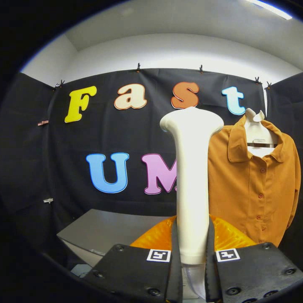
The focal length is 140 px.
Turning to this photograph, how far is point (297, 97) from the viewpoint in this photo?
0.486 m

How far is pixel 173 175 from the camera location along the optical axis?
2.987ft

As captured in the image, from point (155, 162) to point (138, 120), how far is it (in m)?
0.350

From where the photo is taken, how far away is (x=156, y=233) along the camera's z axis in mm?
94

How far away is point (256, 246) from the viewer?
0.045 m

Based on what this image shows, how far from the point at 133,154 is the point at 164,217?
51.8cm

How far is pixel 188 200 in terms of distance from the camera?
0.109 metres

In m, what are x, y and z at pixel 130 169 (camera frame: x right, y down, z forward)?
(-0.148, 0.132, 0.925)

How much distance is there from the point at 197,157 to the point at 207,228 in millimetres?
76

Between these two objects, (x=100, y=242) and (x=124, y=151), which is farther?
(x=124, y=151)

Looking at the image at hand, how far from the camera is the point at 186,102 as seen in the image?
2.977 feet

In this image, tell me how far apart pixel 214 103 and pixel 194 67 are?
423 millimetres

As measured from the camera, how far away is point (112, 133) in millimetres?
930

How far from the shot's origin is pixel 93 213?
1.867 feet

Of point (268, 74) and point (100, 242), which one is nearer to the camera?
point (100, 242)

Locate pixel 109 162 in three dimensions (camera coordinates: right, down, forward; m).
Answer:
(-0.299, 0.083, 0.928)

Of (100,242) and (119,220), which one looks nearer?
(100,242)

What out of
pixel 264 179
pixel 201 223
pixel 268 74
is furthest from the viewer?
pixel 268 74

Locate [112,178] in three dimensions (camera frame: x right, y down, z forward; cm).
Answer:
(-28.4, 20.4, 92.7)

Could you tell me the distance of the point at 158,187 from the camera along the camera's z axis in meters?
0.916

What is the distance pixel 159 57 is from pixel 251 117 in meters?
1.045

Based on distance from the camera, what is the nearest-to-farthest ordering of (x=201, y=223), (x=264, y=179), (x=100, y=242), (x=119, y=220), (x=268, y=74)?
(x=201, y=223) < (x=264, y=179) < (x=100, y=242) < (x=119, y=220) < (x=268, y=74)

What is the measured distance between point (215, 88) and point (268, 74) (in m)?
0.826
